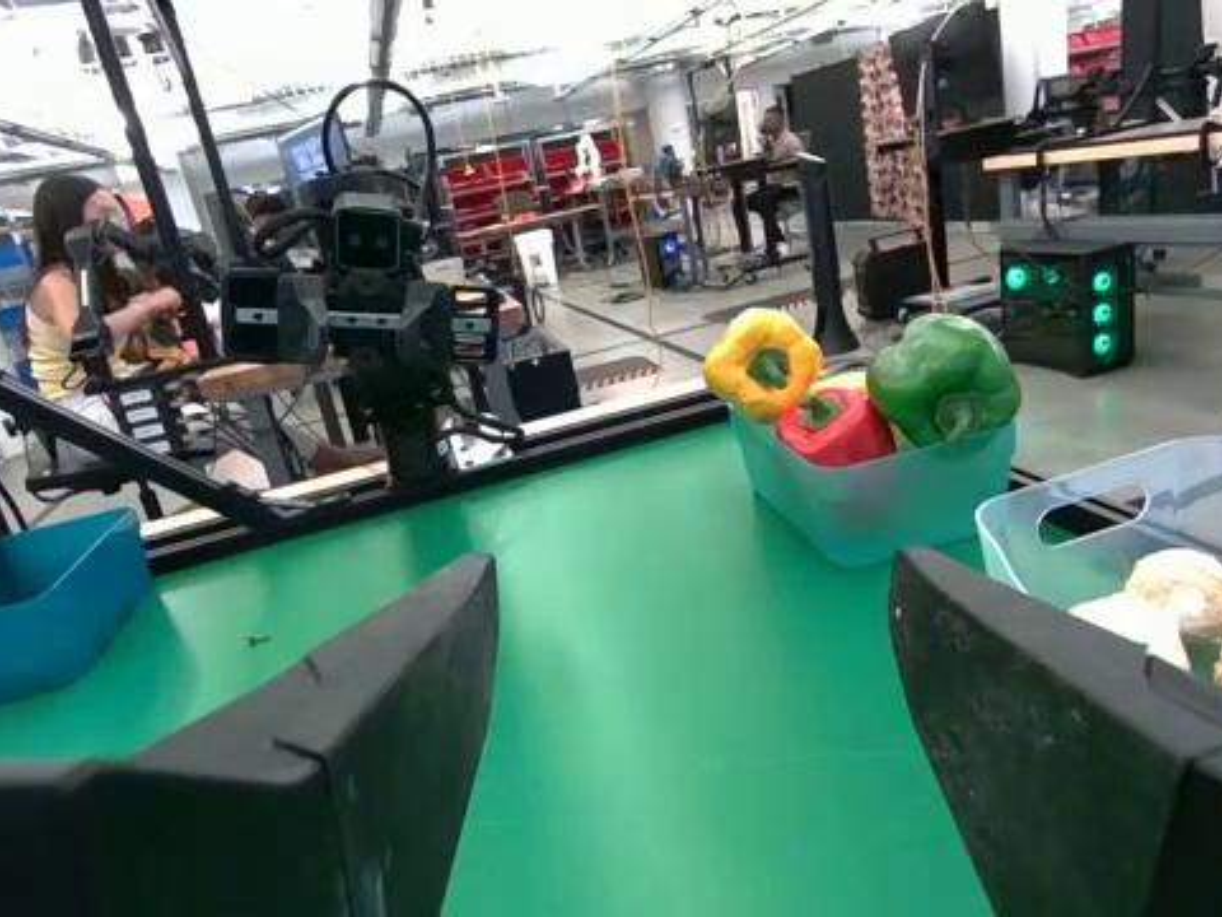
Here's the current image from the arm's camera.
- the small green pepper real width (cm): 7.1
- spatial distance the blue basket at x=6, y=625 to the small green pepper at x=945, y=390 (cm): 60.0
